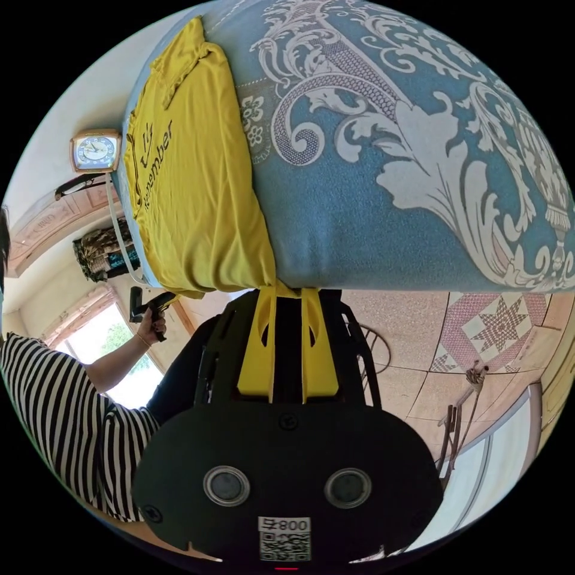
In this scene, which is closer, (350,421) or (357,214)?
(350,421)

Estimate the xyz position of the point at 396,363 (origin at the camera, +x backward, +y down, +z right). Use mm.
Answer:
(-800, 409, 614)

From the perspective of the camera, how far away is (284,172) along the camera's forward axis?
0.379ft

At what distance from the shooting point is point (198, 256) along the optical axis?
242mm

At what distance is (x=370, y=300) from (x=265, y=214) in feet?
2.48

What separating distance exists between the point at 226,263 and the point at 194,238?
0.08m

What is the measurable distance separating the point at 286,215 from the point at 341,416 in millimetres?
142

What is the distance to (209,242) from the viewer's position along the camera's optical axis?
0.21 meters

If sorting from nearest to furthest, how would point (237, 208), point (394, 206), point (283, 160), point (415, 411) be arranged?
point (394, 206) < point (283, 160) < point (237, 208) < point (415, 411)

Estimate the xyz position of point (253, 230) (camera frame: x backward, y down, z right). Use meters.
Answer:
(-0.152, -0.059, -0.035)

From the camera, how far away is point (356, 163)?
0.08 metres

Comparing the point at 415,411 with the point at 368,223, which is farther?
the point at 415,411

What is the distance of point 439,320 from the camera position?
582 millimetres

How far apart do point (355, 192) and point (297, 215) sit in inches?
2.02

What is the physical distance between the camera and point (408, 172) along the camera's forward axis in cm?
6.8

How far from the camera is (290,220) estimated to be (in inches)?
5.36

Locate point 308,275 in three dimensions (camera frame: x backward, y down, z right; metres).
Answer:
(-0.157, -0.016, 0.017)

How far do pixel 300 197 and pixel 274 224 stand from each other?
3.9 centimetres

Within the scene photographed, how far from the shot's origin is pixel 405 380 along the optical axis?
2.628 ft

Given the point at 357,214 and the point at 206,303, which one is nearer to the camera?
the point at 357,214

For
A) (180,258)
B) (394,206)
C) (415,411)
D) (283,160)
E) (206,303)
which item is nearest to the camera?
(394,206)

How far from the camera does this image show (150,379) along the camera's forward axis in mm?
2577

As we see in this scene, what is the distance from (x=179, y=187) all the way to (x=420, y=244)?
1.100 ft
